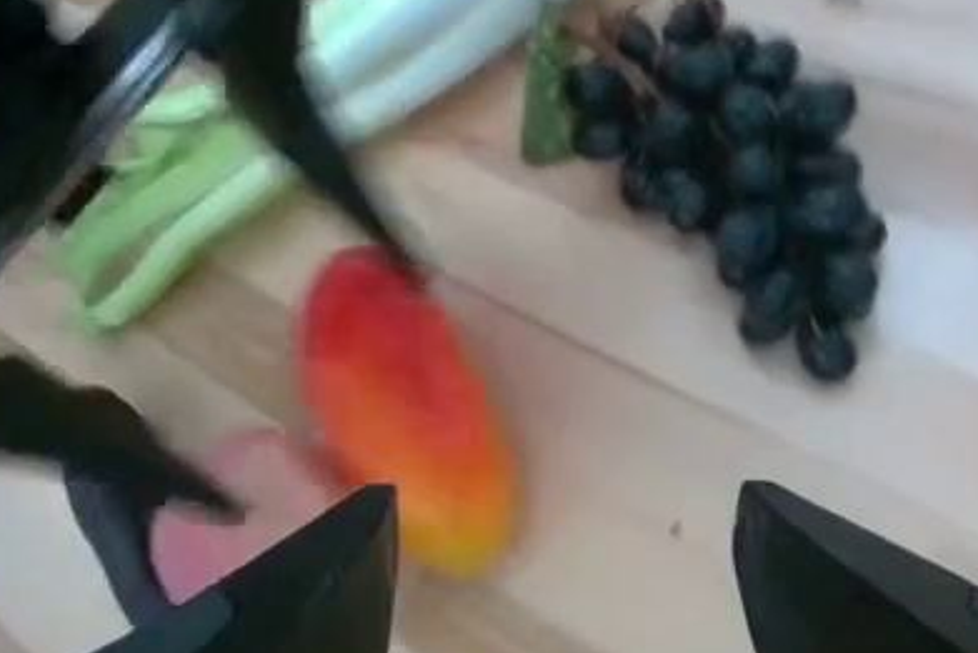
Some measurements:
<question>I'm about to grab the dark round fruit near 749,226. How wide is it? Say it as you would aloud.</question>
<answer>two centimetres</answer>
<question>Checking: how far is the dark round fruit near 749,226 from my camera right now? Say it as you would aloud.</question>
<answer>twenty-three centimetres</answer>
